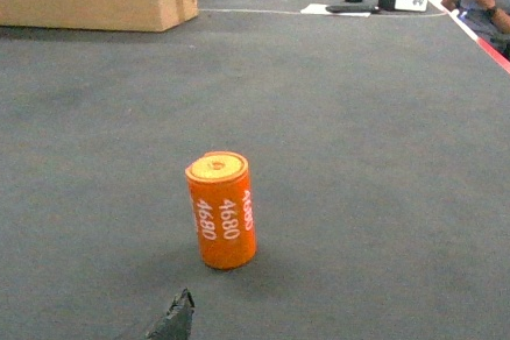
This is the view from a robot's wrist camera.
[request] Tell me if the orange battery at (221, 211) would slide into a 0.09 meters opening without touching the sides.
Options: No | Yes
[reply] Yes
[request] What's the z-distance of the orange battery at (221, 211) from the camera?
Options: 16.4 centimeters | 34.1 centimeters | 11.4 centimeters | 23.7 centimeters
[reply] 34.1 centimeters
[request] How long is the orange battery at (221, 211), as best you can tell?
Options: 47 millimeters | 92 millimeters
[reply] 92 millimeters
